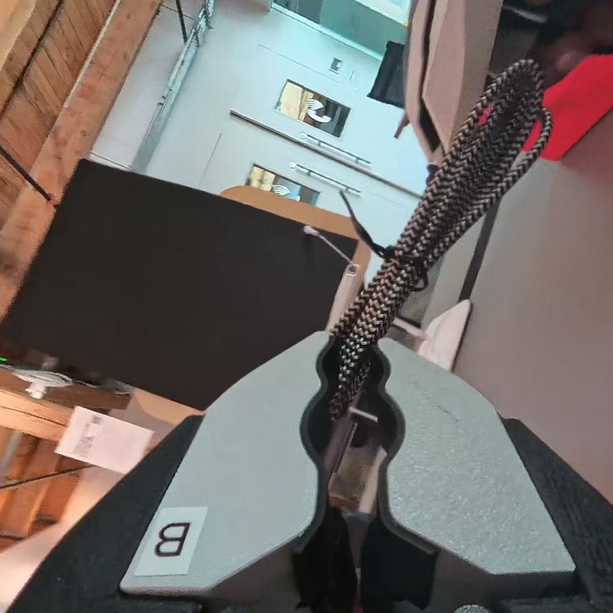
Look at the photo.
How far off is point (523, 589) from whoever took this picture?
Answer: I'd say 5.5 cm.
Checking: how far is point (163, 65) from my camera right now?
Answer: Looks like 536.5 cm.
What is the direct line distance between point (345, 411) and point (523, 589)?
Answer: About 8.2 cm, straight-line.
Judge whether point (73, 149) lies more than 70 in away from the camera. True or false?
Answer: true
